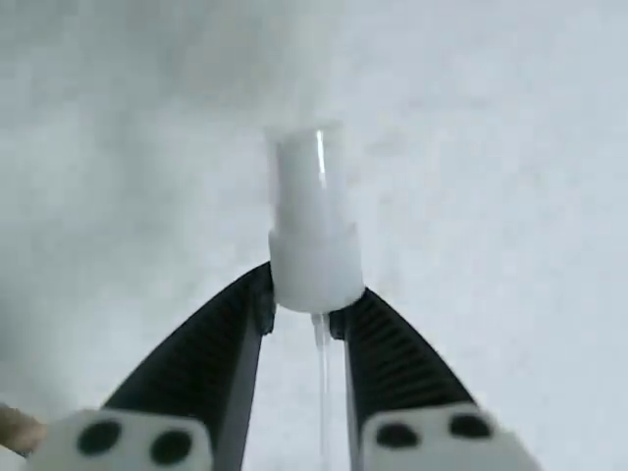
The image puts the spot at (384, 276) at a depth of 20.8 cm.
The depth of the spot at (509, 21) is 18.1 cm.
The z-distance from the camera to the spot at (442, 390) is 9.0 cm.
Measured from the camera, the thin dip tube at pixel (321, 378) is 21.7 cm away.
